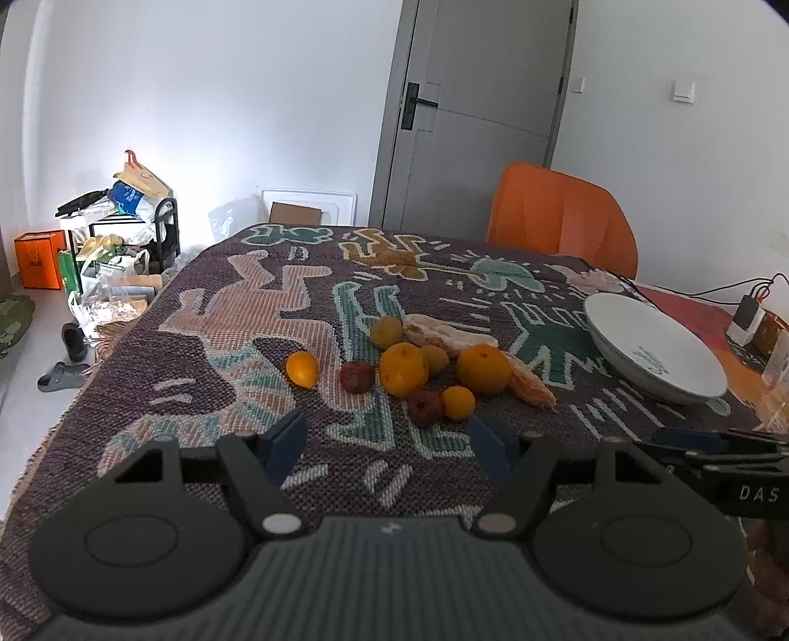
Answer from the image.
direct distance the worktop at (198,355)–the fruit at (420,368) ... 17.4 cm.
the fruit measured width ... 3.7 cm.
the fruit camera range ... 25.4 cm.
